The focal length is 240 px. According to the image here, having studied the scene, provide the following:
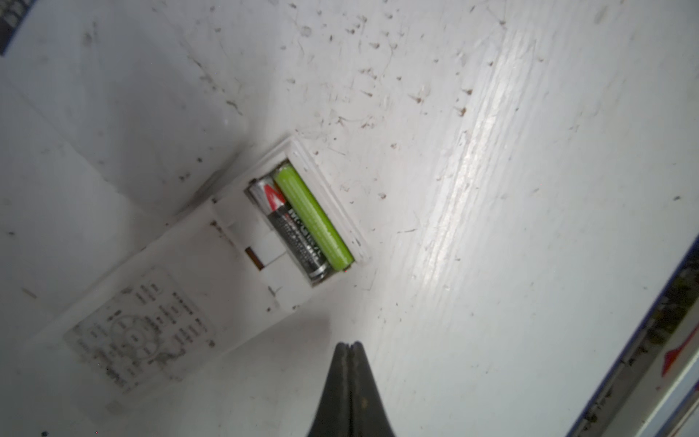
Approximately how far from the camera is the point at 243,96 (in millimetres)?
95

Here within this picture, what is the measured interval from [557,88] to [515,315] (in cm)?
9.0

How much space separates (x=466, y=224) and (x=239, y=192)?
0.303 feet

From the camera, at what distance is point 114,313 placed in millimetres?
102

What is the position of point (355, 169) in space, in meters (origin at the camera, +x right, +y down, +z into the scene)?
(0.003, -0.016, 0.100)

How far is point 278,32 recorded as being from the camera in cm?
8.9

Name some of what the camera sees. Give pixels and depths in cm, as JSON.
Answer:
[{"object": "desk", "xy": [492, 189], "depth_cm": 10.0}, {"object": "white remote", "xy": [177, 288], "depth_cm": 9.9}, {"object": "lime green battery", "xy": [313, 219], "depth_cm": 9.3}, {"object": "black battery", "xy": [293, 230], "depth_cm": 9.5}]

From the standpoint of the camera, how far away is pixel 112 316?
0.337 ft

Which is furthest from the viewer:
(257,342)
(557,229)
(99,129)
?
(257,342)

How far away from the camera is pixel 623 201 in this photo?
0.327 ft

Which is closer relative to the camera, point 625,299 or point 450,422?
point 625,299

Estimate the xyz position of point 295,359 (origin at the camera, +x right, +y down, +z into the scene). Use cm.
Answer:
(-2.7, 7.0, 12.5)

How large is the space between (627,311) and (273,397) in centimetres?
17.6

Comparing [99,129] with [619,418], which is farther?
[619,418]

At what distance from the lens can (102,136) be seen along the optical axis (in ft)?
0.273

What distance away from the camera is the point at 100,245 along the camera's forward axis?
0.112 metres

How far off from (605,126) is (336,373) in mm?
128

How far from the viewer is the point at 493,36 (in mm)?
87
